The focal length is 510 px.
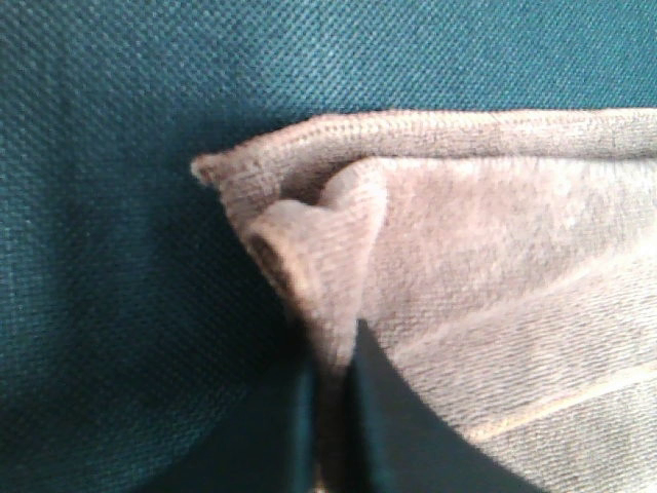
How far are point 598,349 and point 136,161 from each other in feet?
0.454

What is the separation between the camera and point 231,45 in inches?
4.50

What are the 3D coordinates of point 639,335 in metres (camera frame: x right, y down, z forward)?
(0.096, 0.034, 0.158)

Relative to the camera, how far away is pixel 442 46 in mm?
137

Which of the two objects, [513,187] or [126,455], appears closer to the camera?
[126,455]

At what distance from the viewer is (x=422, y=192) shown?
0.421 ft

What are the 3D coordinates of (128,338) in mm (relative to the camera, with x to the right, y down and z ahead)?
(-41, 24, 106)

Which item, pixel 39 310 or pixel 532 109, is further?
pixel 532 109

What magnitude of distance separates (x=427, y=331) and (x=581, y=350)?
0.053 metres

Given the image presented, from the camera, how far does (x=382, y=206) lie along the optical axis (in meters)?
0.120

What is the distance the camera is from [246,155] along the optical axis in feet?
0.368

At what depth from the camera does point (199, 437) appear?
11.2 centimetres

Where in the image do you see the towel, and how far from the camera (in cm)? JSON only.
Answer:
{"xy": [493, 267], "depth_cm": 13.7}

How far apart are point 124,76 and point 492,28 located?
0.099 meters

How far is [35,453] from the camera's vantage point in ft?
0.326

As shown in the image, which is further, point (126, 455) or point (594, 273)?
point (594, 273)

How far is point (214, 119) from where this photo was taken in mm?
113
